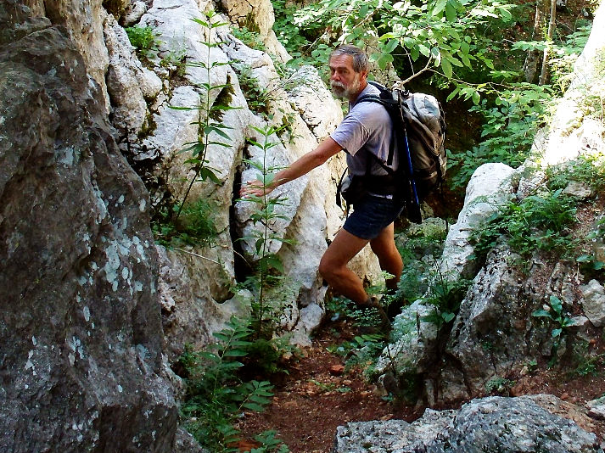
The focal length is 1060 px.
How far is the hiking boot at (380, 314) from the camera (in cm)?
505.0
